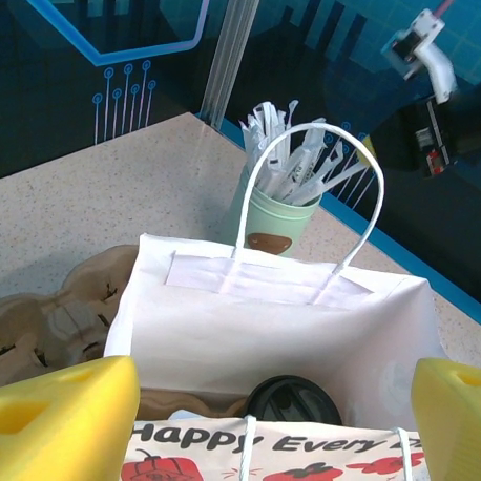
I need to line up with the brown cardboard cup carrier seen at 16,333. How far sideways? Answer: left: 24 centimeters
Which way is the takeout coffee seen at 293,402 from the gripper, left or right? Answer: right
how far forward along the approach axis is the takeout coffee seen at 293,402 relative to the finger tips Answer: 18 centimeters
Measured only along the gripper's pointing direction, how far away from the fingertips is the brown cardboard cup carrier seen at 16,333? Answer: 22 centimeters
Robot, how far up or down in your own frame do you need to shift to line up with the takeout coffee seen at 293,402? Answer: down: 22 centimeters
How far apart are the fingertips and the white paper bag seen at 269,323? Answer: 24 centimeters
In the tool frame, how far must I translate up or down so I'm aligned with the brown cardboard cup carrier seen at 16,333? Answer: down: 18 centimeters
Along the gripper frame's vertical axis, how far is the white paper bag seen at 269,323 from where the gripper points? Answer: down: 14 centimeters
